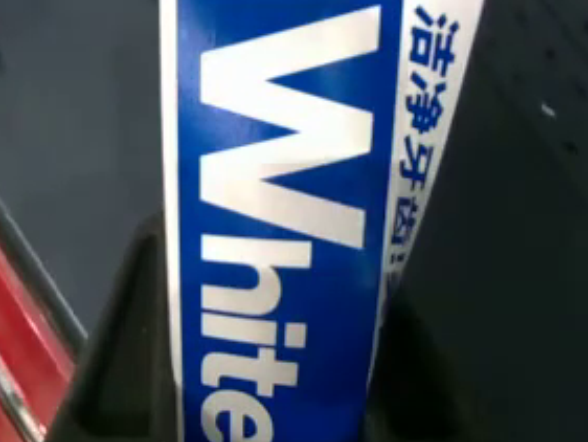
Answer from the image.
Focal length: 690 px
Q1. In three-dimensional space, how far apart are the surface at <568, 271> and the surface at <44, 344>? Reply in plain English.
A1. Taking depth into account, the surface at <568, 271> and the surface at <44, 344> are 28.4 centimeters apart.

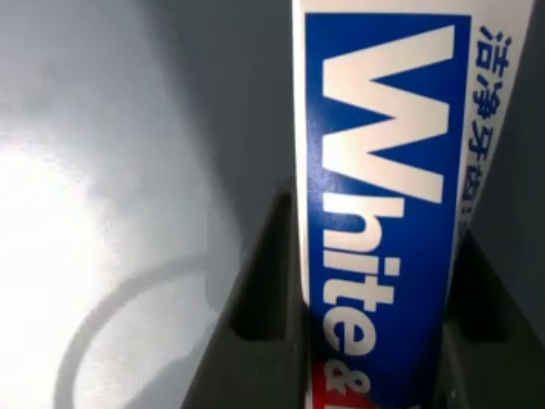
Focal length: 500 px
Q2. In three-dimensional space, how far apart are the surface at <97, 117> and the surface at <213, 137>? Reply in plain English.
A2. Taking depth into account, the surface at <97, 117> and the surface at <213, 137> are 3.8 centimeters apart.

